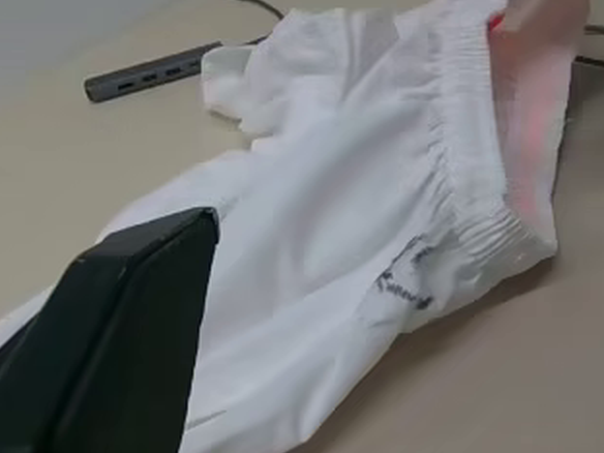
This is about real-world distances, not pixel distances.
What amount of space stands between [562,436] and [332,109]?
215 millimetres

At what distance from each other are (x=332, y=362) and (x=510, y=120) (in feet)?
0.53

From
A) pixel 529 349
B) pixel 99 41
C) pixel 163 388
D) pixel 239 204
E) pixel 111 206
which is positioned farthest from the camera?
pixel 99 41

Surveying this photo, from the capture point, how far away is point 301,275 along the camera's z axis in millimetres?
338

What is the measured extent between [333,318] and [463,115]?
11.3cm

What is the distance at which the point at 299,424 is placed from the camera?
0.28m

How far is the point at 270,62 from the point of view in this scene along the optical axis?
0.49 m

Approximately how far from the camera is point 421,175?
13.29 inches

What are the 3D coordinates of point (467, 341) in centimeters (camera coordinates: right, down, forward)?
(6.5, 4.5, 29.7)

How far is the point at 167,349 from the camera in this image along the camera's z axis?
8.5 cm

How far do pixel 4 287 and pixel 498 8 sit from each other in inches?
11.83

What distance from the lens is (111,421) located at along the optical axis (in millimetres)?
71

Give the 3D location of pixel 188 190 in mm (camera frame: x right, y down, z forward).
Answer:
(-58, -19, 407)

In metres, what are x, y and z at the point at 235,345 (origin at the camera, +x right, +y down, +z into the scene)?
(-0.027, 0.049, 0.322)

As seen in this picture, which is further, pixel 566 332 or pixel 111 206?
pixel 111 206

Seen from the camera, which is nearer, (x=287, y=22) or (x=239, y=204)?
(x=239, y=204)

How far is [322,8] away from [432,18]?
0.28 metres

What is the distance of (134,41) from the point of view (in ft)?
2.31

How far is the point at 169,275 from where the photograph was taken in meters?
0.09

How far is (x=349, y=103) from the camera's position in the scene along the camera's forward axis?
38.1 centimetres

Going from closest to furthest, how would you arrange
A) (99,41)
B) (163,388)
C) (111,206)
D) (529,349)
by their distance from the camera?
(163,388) → (529,349) → (111,206) → (99,41)

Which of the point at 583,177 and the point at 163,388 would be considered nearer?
the point at 163,388

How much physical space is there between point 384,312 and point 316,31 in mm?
224
